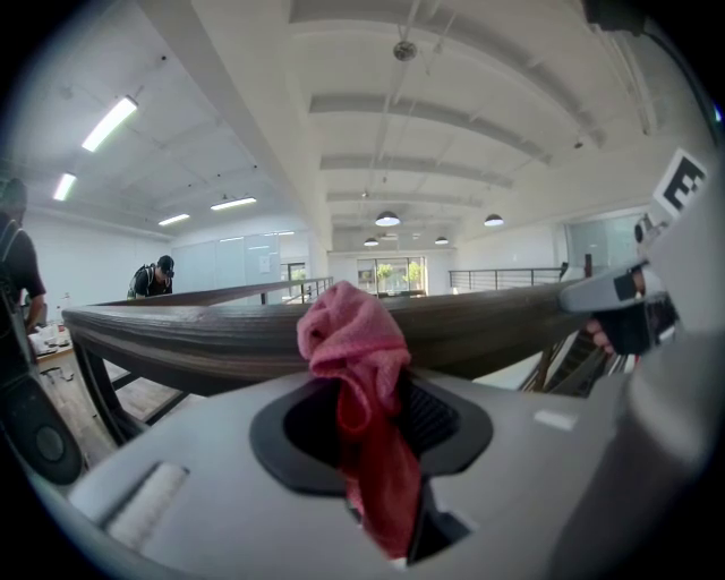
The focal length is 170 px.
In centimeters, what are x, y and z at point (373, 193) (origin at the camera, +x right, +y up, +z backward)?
(28.5, 266.4, -482.6)

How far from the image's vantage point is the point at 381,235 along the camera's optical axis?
6653 mm

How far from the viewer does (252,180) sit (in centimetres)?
347.0

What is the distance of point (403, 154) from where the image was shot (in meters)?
3.271

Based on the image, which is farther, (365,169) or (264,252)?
(264,252)

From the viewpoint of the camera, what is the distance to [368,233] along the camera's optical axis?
273.33 inches

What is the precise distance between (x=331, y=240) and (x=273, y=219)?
8.834 feet

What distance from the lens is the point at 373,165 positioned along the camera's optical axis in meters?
3.469

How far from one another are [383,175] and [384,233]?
9.341 ft

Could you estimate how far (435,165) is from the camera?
11.497 ft

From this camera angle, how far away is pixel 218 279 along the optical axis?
4.128 m

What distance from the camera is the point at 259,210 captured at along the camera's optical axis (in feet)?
14.074

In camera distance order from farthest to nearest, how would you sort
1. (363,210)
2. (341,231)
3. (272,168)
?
(341,231), (363,210), (272,168)

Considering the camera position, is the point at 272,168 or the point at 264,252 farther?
the point at 264,252

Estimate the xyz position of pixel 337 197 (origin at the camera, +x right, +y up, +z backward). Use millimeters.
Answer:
(-816, 2508, -4798)

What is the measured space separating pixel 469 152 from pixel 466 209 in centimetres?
300.7

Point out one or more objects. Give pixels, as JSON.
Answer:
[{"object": "handrail", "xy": [194, 341]}, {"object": "cloth", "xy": [352, 369]}]

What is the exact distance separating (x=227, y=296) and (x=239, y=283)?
4399mm
